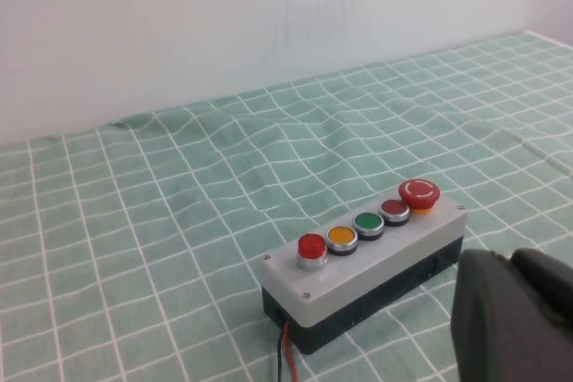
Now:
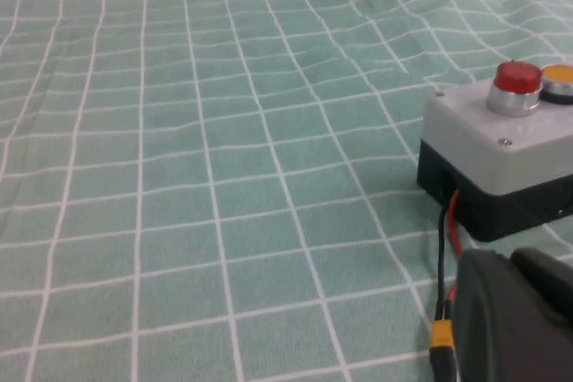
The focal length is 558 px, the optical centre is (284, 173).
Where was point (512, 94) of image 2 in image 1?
[309, 259]
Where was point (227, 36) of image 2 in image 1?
[109, 187]
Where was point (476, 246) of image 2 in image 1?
[303, 360]
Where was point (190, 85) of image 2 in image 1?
[84, 244]
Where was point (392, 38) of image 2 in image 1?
[241, 174]
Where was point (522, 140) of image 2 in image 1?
[316, 292]
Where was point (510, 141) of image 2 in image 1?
[309, 294]
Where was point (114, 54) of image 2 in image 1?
[13, 220]
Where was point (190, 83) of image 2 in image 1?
[84, 242]
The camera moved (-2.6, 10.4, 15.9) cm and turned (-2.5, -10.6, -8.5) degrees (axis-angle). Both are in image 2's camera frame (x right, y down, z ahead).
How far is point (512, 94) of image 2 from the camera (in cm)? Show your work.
Match in image 1: (309, 259)
Lens distortion: small
With the camera's turn undone = (309, 259) rotated by (2.5, 10.6, 8.5) degrees = (402, 247)
Disparity in y = 247 - 94 = 153 px
Pixels from centre = 247 - 173 = 74 px
Depth = (focal length · move down - pixels from centre · move ahead) / disparity = (558 · 10.4 - 74 · 15.9) / 153 = (5803.2 - 1176.6) / 153 = 4626.6 / 153 = 30.2 cm
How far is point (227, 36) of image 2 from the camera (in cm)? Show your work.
Match in image 1: (109, 187)
Lens distortion: small
With the camera's turn undone = (109, 187) rotated by (2.5, 10.6, 8.5) degrees = (219, 145)
Disparity in y = 145 - 36 = 109 px
Pixels from centre = 145 - 173 = -28 px
Depth = (focal length · move down - pixels from centre · move ahead) / disparity = (558 · 10.4 - (-28) · 15.9) / 109 = (5803.2 - (-445.2)) / 109 = 6248.4 / 109 = 57.3 cm
